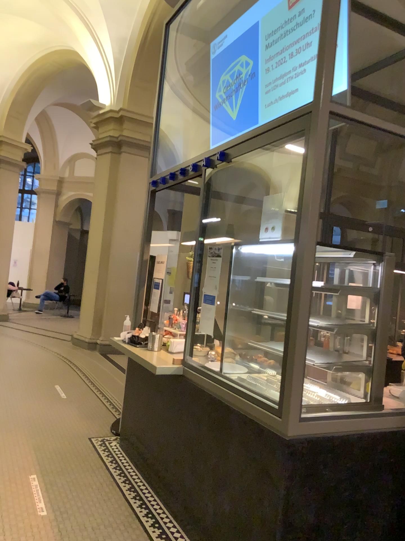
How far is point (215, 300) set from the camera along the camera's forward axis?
301 centimetres

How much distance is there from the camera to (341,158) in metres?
3.06

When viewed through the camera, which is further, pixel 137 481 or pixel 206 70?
pixel 206 70

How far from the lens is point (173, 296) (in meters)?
4.16

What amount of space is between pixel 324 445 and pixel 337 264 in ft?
3.96

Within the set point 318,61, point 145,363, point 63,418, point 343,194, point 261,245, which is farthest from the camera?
point 63,418

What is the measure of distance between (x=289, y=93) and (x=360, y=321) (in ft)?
5.42

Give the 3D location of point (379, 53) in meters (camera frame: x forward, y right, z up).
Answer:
(3.01, 1.19, 1.41)

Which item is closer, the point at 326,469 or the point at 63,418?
the point at 326,469

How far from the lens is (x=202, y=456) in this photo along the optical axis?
2.77m

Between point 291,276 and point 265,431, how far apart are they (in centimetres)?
76

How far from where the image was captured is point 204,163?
3.35 m

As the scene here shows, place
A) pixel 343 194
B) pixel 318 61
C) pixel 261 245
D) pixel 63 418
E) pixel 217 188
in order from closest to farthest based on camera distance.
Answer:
pixel 318 61, pixel 261 245, pixel 343 194, pixel 217 188, pixel 63 418

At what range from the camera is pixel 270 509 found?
2.13 meters

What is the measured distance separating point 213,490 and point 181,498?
460mm

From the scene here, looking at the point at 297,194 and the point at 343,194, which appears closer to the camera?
the point at 297,194

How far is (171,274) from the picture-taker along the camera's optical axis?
4.23 m

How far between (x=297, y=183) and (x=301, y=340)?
868mm

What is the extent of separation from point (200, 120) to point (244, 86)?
0.76 metres

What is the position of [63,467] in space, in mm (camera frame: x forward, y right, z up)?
(3586, -1103, -1610)

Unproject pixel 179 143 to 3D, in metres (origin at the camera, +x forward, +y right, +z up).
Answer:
(4.38, -0.22, 1.17)

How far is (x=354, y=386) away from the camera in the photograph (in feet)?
8.78

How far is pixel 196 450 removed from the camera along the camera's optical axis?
2.85 meters
